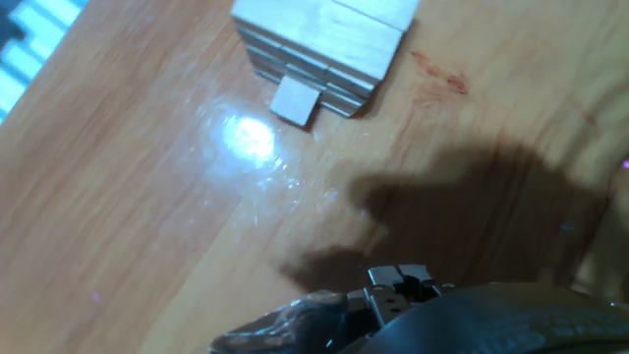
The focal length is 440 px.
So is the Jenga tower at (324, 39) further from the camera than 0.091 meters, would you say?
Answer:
Yes
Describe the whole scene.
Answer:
A stack of pale grey blocks stands on a glossy wooden surface near the top of the view, with one small block jutting out from it. A dark gripper reaches in from the bottom edge and a broad shadow falls across the wood at the right. A bright light reflects off the surface, and a bluish, striped bright area shows in the top left corner.
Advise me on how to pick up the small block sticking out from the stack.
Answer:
Grip the protruding block gently by its sides and pull it straight out slowly so the rest of the stack stays in place.
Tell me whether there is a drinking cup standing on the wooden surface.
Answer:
No, there is no drinking cup in view on the wooden surface.
